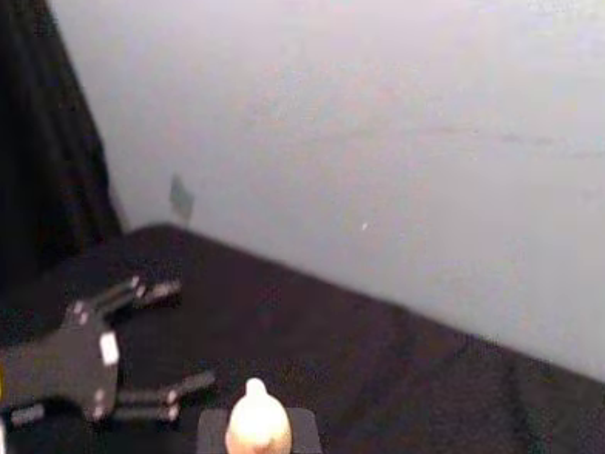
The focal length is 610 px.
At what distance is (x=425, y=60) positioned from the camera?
451 millimetres

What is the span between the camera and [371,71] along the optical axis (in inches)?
19.34

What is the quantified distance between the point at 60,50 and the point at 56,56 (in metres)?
0.012

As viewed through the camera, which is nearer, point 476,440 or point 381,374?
point 476,440

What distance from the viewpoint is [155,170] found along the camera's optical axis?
2.750 ft

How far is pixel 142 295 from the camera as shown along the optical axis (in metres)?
0.396

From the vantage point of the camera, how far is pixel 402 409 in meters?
0.456

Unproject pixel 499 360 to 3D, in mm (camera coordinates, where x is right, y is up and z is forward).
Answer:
(150, -103, 487)

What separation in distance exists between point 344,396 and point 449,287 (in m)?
0.131

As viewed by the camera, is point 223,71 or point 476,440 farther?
point 223,71

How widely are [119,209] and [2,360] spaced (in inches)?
26.43

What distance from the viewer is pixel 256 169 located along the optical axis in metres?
0.663

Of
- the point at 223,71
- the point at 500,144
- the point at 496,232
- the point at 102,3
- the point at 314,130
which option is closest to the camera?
the point at 500,144

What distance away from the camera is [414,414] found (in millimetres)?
450

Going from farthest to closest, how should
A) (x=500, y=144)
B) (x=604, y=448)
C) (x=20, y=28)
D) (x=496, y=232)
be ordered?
(x=20, y=28)
(x=496, y=232)
(x=500, y=144)
(x=604, y=448)

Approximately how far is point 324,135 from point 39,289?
436 mm

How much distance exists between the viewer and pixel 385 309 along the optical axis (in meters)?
0.577

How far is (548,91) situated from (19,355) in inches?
14.35

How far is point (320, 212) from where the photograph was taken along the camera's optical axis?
2.014 feet

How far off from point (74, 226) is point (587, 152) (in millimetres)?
766

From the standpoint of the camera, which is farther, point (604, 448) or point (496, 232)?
point (496, 232)

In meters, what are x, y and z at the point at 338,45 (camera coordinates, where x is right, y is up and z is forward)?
(0.028, 0.147, 0.503)

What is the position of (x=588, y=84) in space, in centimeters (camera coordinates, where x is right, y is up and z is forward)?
(16.6, 8.4, 37.8)
